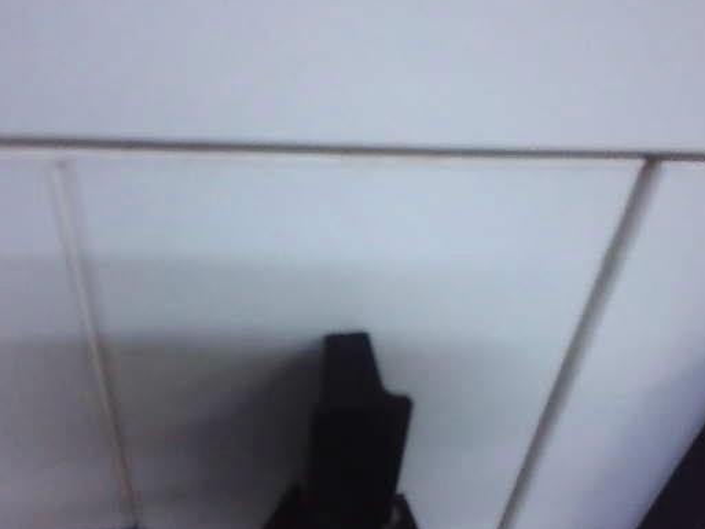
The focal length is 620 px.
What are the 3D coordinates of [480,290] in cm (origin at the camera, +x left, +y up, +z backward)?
(-1.8, -0.4, -8.7)

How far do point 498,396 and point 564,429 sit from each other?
1.8cm

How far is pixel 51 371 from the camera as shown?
8.5 centimetres

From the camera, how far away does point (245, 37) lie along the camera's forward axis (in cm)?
6.4

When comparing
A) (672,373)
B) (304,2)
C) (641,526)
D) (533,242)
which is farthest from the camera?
(641,526)

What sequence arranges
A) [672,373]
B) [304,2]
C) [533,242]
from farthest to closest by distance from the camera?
1. [672,373]
2. [533,242]
3. [304,2]

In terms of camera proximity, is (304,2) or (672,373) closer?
(304,2)

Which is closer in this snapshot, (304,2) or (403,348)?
(304,2)

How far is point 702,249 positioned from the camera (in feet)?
0.291

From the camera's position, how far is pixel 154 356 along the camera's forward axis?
86mm

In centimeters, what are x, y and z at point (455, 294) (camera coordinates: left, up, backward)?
(-1.4, -0.4, -8.7)

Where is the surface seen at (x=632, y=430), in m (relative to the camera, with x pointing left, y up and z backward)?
(-0.052, -0.031, -0.113)

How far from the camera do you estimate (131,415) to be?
0.092 m

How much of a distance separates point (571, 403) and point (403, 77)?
6.7 cm

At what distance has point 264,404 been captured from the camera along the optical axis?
9.4 cm

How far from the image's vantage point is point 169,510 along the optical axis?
0.107m

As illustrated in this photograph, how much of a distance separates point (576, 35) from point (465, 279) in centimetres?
3.4

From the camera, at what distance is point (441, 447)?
0.108m

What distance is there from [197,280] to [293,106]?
0.026m

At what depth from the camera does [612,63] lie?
70mm

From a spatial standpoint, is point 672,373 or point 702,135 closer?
point 702,135

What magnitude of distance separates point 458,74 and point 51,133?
0.044 m

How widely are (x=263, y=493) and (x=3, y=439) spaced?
4.0 centimetres
